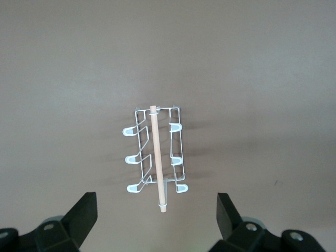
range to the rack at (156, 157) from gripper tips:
298 mm
